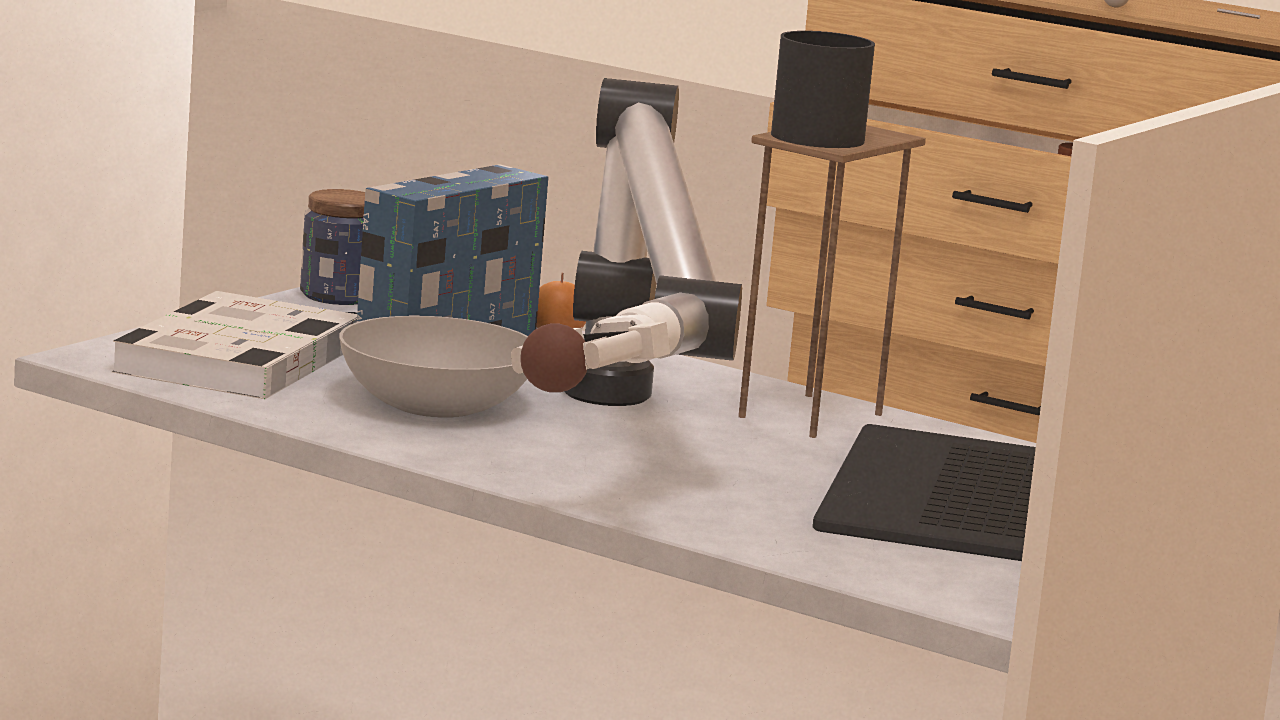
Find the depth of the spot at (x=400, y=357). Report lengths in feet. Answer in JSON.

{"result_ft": 10.5}

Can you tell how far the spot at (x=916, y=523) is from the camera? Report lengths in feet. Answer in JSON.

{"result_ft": 9.4}

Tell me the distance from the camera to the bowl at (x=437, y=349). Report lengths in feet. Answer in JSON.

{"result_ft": 10.5}

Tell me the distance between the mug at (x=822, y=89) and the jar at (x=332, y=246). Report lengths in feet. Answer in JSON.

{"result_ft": 2.1}

